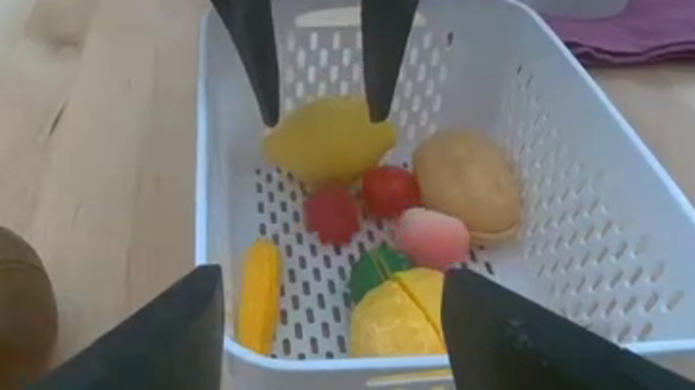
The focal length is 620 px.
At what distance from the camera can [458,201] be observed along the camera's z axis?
286mm

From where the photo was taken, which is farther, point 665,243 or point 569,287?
point 569,287

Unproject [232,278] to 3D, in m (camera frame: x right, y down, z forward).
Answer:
(-0.051, 0.036, 0.268)

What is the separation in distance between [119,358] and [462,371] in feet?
0.173

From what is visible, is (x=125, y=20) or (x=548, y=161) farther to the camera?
(x=125, y=20)

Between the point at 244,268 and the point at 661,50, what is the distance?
0.338 m

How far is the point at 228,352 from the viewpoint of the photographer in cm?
15.4

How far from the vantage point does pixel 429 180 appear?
0.296 metres

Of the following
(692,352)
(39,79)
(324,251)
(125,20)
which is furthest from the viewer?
(125,20)

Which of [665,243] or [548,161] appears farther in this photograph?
[548,161]

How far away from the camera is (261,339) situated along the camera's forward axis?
0.788 ft

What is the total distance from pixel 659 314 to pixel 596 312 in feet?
0.114

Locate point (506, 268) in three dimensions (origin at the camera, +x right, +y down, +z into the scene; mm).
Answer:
(70, 33, 289)

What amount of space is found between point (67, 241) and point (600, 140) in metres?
0.230

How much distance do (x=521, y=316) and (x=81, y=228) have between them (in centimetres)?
24.8

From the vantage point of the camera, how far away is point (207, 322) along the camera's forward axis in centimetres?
8.8

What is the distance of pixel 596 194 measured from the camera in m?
0.247

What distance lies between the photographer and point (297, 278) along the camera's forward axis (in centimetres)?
27.3

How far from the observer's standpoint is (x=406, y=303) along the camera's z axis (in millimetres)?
223

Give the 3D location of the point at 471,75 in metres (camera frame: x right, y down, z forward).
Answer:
(0.060, -0.059, 0.317)

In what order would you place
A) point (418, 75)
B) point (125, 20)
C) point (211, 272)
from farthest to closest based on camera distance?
point (125, 20), point (418, 75), point (211, 272)

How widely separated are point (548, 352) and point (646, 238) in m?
0.164

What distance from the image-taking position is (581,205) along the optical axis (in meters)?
0.255
